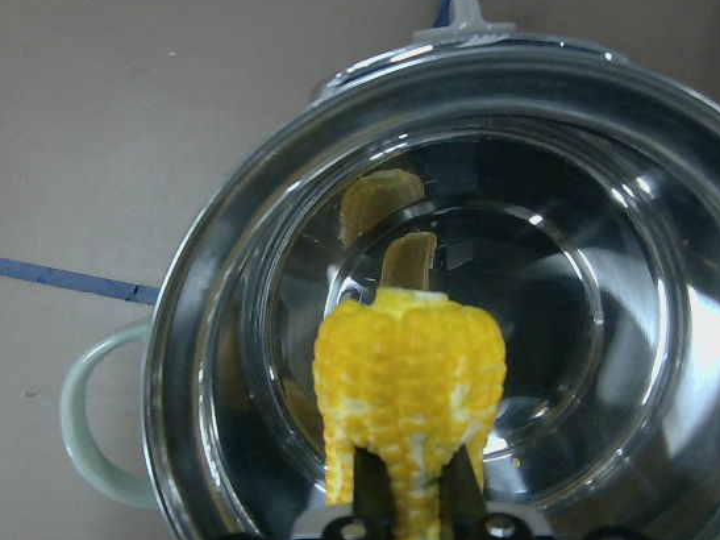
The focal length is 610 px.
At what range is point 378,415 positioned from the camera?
13.9 cm

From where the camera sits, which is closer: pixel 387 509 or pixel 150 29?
pixel 387 509

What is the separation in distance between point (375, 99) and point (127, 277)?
212 millimetres

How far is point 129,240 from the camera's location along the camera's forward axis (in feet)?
1.109

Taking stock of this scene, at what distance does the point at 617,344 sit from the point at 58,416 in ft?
1.029

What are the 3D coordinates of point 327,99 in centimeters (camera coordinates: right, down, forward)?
(-1.0, -5.2, 18.6)

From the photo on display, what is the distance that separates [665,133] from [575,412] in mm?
157

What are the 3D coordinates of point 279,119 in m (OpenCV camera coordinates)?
(-0.042, -0.079, 0.320)

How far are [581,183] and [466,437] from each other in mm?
163

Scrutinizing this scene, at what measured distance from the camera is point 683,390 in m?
0.261

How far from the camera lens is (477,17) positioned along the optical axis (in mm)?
211

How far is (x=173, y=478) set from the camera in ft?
0.704

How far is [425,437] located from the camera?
13.9 cm

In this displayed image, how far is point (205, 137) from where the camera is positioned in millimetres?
324

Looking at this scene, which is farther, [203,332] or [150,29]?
[150,29]

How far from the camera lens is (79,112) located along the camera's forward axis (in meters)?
0.325

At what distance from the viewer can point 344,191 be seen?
0.888ft

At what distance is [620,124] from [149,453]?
0.193m

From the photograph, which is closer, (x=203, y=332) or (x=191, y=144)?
(x=203, y=332)

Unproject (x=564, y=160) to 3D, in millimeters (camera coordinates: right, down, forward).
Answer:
(88, -48, 263)

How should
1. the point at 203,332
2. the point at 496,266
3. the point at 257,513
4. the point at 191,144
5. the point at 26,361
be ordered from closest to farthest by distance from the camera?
the point at 203,332 → the point at 257,513 → the point at 496,266 → the point at 191,144 → the point at 26,361

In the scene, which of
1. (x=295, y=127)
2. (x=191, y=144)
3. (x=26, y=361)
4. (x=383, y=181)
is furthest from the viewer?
(x=26, y=361)

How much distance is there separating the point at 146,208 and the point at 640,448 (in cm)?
27.4
